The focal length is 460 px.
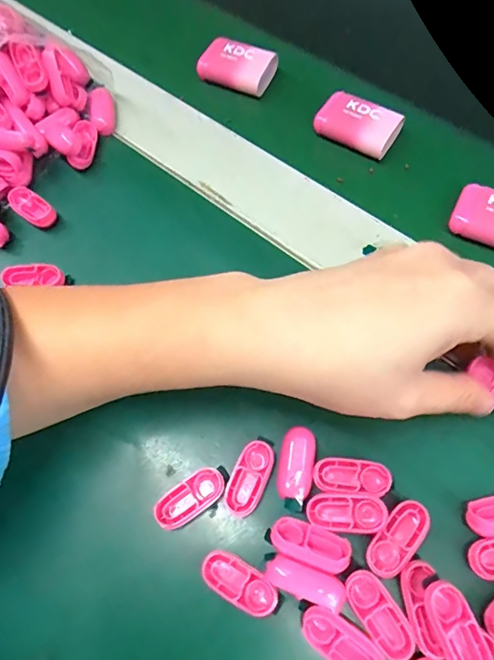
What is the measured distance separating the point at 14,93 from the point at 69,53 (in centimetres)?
4.4

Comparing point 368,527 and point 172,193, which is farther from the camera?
point 172,193

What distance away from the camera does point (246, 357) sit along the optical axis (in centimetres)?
17.0

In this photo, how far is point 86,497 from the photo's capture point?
30.9cm

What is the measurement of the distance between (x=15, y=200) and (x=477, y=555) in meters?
0.308

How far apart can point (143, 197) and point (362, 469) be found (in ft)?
0.661

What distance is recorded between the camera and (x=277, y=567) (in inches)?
7.72

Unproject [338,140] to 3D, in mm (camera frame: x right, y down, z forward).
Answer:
(59, -122, 300)

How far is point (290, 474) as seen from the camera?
0.211m

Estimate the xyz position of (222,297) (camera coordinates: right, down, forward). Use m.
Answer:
(-0.010, -0.013, 0.184)

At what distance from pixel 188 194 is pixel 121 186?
41 mm

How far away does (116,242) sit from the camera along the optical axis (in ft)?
0.948

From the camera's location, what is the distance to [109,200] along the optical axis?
11.33 inches

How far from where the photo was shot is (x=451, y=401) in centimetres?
19.8

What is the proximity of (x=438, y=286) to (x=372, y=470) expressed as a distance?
9.2cm

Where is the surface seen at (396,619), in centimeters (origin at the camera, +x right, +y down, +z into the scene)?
(6.1, 11.8, 18.9)

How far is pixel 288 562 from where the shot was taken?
19.7 centimetres

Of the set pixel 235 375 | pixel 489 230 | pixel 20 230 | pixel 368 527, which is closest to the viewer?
pixel 235 375

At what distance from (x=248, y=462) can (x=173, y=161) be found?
0.650ft

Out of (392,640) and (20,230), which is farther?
(20,230)

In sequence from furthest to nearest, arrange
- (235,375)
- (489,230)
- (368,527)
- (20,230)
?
(20,230)
(489,230)
(368,527)
(235,375)

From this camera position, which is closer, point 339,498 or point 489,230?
point 339,498

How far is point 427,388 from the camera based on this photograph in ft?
0.613
